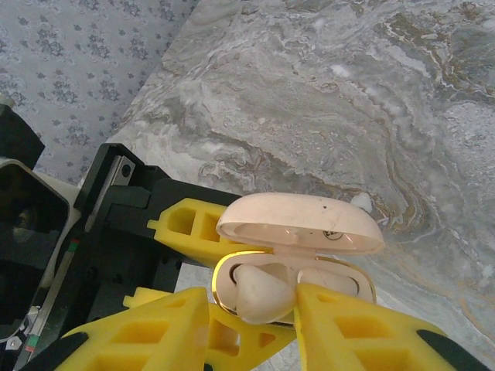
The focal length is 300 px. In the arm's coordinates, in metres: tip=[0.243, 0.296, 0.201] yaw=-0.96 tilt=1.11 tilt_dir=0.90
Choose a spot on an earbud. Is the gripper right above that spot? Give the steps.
Earbud: pixel (251, 290)
Spot straight below the gripper: (251, 300)
Offset right in the image ≈ 0.003 m
Offset up in the image ≈ 0.002 m
Image right, in the arm's axes = (cos(yaw), sin(yaw)) = (cos(-0.96), sin(-0.96)) = (0.574, -0.819)
Image up, in the arm's axes = (-sin(yaw), cos(yaw)) = (0.819, 0.574)
Move = offset right × image right + offset up × image up = 0.003 × (0.574, -0.819) + 0.002 × (0.819, 0.574) = (0.003, -0.001) m
Target = tip + move = (0.243, 0.296) + (0.003, -0.001) = (0.246, 0.295) m
Length of the move = √(0.003² + (-0.001)²) = 0.003 m
Lined up (within 0.02 m)? 0.003 < 0.02, so yes
